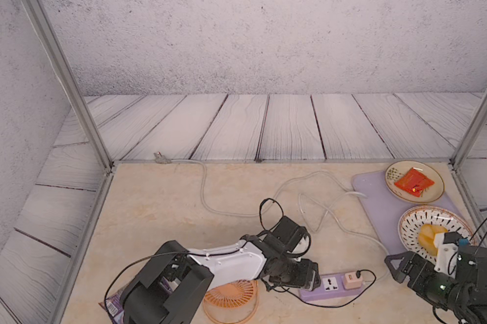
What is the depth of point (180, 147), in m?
1.235
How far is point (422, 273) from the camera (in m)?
0.709
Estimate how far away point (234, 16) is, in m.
0.915
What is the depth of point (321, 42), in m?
0.957
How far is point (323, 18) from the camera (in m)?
0.919
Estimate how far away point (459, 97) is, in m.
1.087
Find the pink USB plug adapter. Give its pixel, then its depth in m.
(350, 278), 0.879 m
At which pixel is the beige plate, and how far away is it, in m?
(430, 193), 1.134 m
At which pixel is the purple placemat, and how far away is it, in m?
(384, 210), 1.093 m
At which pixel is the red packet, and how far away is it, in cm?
(415, 181), 114.3 cm
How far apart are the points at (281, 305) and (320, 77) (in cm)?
62.2
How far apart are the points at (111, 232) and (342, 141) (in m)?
0.763
